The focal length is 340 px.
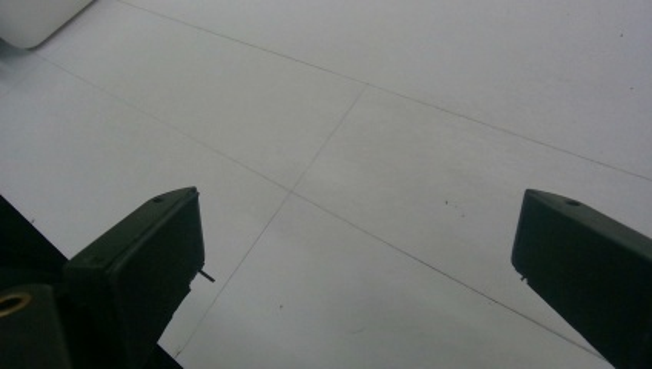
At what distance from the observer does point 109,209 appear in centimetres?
22.5

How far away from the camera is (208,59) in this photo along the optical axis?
0.276 meters

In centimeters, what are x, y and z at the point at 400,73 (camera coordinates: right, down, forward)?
(5.2, -7.6, 22.9)

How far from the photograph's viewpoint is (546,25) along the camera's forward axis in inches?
8.79

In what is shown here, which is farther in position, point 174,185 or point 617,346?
point 174,185

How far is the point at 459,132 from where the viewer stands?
20.0 centimetres

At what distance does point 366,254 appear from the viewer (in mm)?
178

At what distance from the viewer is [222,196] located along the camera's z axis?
0.698ft

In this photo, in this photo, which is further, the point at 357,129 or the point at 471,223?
the point at 357,129

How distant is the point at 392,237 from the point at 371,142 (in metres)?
0.063

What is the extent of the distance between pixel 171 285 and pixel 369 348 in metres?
0.113

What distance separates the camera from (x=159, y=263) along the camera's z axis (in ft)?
0.238

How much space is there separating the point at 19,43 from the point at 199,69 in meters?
0.206

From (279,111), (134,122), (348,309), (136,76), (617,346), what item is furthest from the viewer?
(136,76)

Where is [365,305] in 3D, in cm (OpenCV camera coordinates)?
(2.0, 6.1, 16.7)

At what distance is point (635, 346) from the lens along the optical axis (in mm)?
65

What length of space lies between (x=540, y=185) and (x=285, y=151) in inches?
5.84
